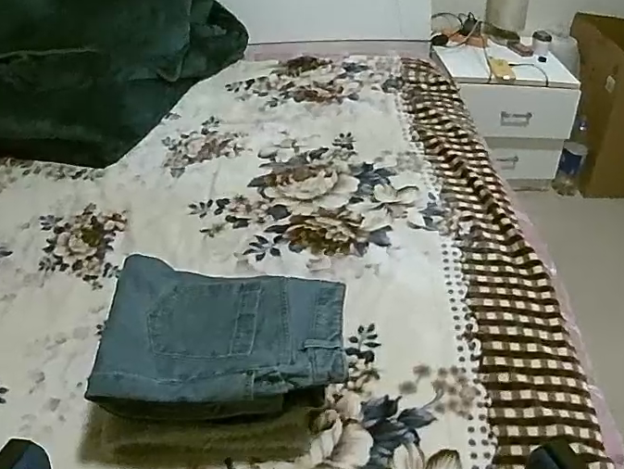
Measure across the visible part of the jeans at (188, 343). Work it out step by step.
Physical size ≈ 28.9 cm
Edges: (103, 331), (345, 365)
Size in pixels = √((345 − 103)² + (365 − 331)²) = 244 px
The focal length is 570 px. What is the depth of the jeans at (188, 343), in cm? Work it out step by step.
Depth = focal length × physical size / size in pixels = 570 × 28.9 / 244 = 67.5 cm
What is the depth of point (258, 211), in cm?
106.2
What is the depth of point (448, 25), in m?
1.73
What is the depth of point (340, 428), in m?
0.72
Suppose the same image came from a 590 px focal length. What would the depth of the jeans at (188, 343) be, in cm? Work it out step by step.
Depth = focal length × physical size / size in pixels = 590 × 28.9 / 244 = 69.9 cm
